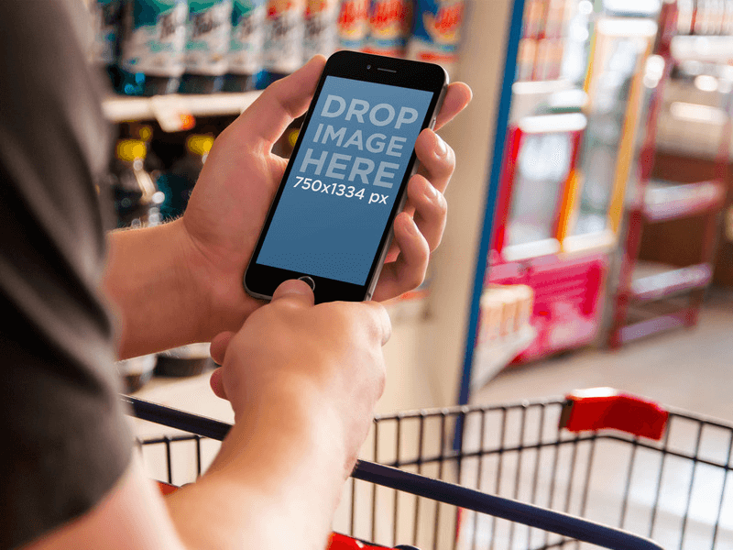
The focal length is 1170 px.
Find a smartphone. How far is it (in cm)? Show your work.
Location: (346, 178)
Edges: (268, 299), (398, 59)
Apparent size = sqrt((398 - 268)**2 + (299 - 59)**2) = 273 px
Actual size ~ 14.0 cm
Distance = focal length * actual size / apparent size = 1170 * 14.0 / 273 = 60.0 cm
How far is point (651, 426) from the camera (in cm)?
63.9
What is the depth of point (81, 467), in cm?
34.5
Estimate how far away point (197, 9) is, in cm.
80.7
